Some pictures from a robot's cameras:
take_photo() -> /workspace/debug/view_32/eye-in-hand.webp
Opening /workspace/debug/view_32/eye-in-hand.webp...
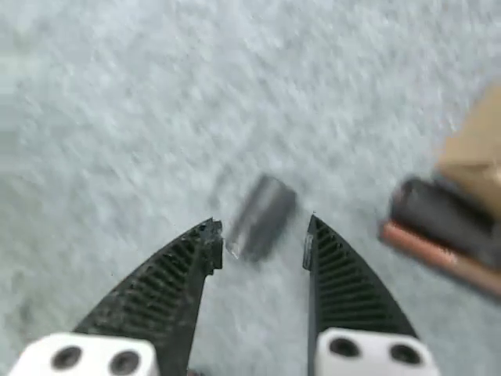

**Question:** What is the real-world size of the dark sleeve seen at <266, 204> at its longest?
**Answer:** about 3.8 centimeters

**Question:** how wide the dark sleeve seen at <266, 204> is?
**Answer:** about 2.1 centimeters

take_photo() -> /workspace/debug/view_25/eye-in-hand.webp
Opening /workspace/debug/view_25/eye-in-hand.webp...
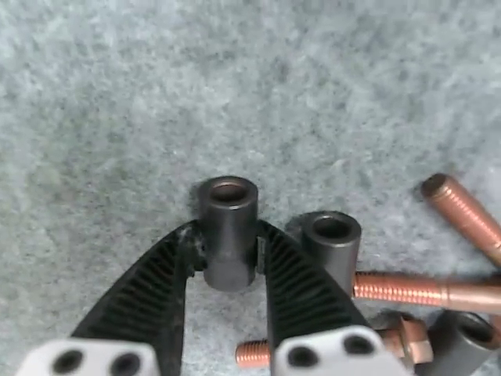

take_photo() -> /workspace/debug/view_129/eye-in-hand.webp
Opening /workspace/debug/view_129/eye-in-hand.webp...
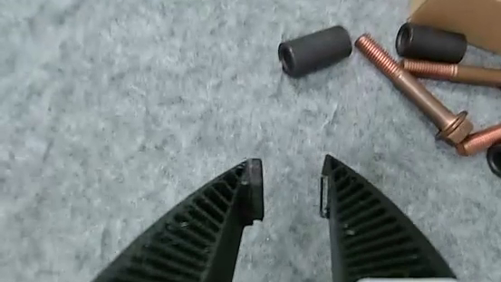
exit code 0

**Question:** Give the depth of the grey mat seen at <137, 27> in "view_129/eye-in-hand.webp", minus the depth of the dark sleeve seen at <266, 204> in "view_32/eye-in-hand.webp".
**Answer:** 7.4 centimeters

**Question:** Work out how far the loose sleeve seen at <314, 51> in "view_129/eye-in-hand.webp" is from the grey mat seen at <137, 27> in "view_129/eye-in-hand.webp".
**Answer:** about 9.5 centimeters

